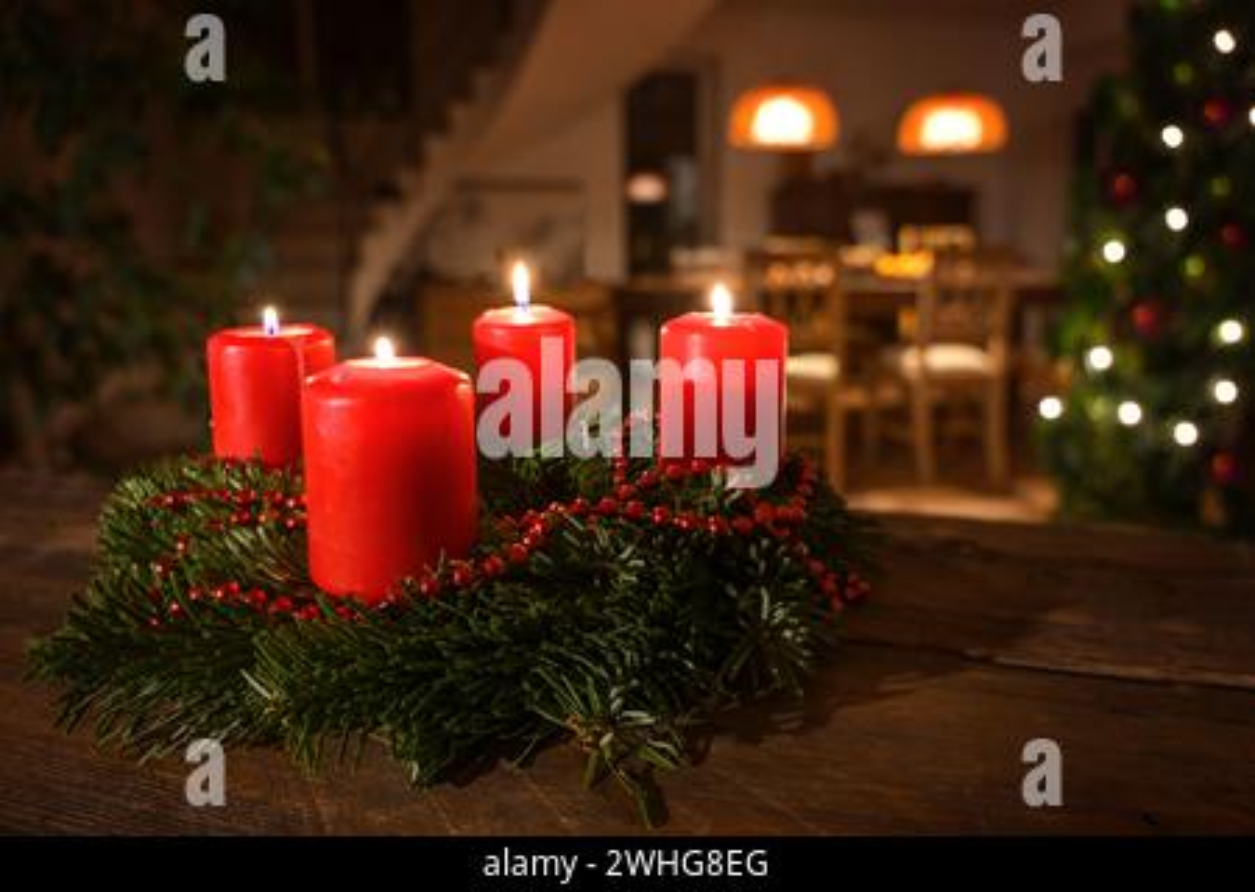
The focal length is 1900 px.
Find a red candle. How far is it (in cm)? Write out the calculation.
Location: (386, 472)
Edges: (369, 600), (402, 358)
Size in the image = √((402 - 369)² + (600 - 358)²) = 244 px
Actual size ≈ 10.2 cm
Depth = focal length × actual size / size in the image = 1900 × 10.2 / 244 = 79.4 cm
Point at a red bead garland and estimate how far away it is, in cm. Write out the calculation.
Location: (511, 536)
Edges: (154, 564), (801, 519)
Size in the image = √((801 - 154)² + (564 - 519)²) = 649 px
Actual size ≈ 27.8 cm
Depth = focal length × actual size / size in the image = 1900 × 27.8 / 649 = 81.4 cm
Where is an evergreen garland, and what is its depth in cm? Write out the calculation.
Location: (467, 634)
Edges: (32, 650), (860, 592)
Size in the image = √((860 - 32)² + (650 - 592)²) = 830 px
Actual size ≈ 34.7 cm
Depth = focal length × actual size / size in the image = 1900 × 34.7 / 830 = 79.4 cm
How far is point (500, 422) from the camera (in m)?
0.86
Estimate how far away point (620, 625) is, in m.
0.79
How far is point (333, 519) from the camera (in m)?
0.80
